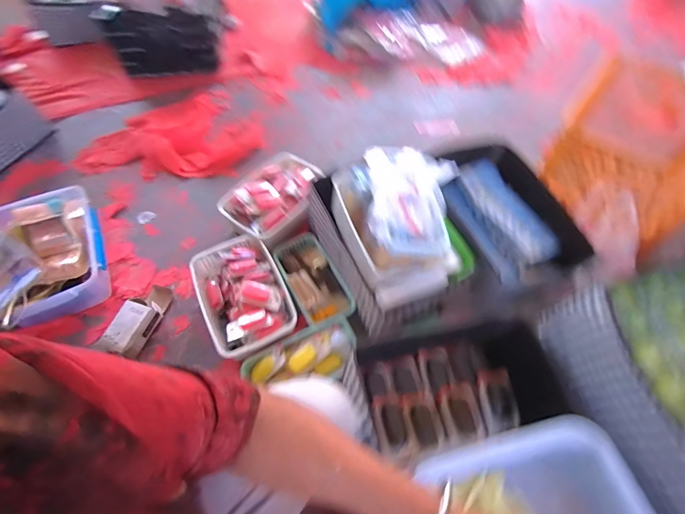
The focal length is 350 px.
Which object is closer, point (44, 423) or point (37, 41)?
point (44, 423)

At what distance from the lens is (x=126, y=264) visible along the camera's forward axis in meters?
0.995

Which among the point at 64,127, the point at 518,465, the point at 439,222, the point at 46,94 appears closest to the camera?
the point at 518,465

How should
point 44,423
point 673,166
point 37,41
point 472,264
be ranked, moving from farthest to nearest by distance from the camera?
point 37,41, point 673,166, point 472,264, point 44,423

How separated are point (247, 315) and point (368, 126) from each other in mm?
875

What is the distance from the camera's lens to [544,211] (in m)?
0.939

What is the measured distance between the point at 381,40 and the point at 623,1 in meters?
1.360

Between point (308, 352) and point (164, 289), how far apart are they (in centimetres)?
43.2

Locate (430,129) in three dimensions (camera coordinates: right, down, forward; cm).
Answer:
(33.1, -47.6, 132.2)

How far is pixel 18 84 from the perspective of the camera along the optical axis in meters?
1.471

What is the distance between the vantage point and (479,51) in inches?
64.66

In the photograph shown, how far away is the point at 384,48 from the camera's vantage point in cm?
156.4

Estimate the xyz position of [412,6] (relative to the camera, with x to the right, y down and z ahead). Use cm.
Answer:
(33.5, -119.6, 168.6)

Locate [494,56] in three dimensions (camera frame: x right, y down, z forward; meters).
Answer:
(0.701, -0.922, 1.622)

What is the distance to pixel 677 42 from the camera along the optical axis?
1.661 metres

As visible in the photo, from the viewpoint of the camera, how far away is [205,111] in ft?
4.348

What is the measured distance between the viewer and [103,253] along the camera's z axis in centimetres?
97.0

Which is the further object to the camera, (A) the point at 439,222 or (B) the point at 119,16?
(B) the point at 119,16

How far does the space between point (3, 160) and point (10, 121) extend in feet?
0.420

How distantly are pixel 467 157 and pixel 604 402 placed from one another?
70.7cm

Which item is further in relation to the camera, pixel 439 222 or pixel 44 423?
pixel 439 222

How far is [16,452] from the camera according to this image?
14.9cm

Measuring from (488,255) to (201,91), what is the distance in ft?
4.135
